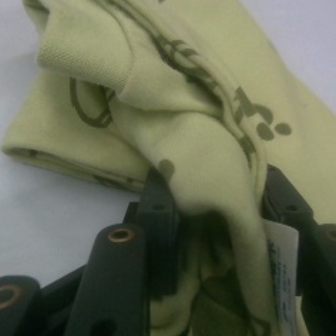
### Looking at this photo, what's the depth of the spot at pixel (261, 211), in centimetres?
8.6 cm

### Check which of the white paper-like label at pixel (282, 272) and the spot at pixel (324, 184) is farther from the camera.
The spot at pixel (324, 184)

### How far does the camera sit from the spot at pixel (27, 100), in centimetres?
9.8 cm

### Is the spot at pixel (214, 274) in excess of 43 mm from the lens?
Yes

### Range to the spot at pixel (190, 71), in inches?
3.5 in

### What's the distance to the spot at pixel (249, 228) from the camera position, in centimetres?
7.7 cm

